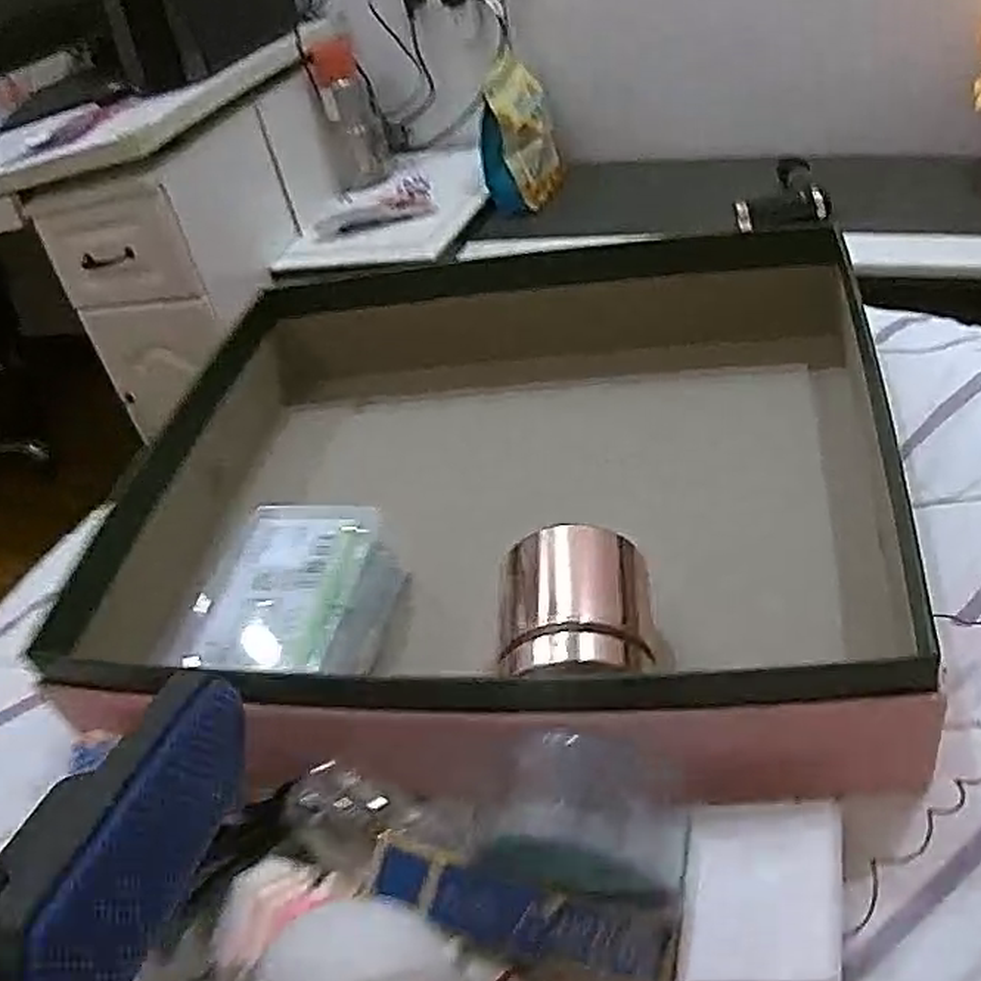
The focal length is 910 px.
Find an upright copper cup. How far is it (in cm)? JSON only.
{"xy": [573, 602], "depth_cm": 25.1}
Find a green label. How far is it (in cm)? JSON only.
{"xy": [307, 583], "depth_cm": 28.8}
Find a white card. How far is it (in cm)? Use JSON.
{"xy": [767, 897], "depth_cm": 19.8}
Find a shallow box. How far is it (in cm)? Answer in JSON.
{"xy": [491, 694], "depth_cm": 21.8}
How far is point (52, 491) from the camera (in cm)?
168.7
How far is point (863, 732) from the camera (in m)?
0.215
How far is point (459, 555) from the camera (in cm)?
33.5
